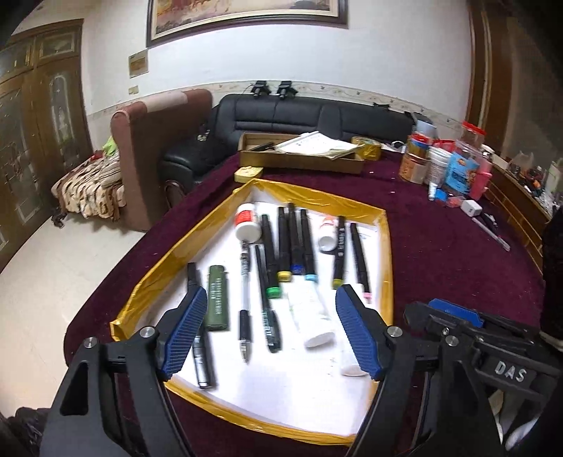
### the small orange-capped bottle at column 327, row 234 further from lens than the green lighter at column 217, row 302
Yes.

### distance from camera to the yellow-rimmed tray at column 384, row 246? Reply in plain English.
It's 25.2 cm away.

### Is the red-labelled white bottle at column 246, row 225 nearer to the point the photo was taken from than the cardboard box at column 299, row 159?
Yes.

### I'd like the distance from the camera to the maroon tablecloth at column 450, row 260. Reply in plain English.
Roughly 27.3 cm.

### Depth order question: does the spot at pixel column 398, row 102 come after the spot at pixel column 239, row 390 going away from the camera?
Yes.

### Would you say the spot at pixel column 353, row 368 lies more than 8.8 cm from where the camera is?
Yes.

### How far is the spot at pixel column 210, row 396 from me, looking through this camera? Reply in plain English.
It's about 13.4 cm away.

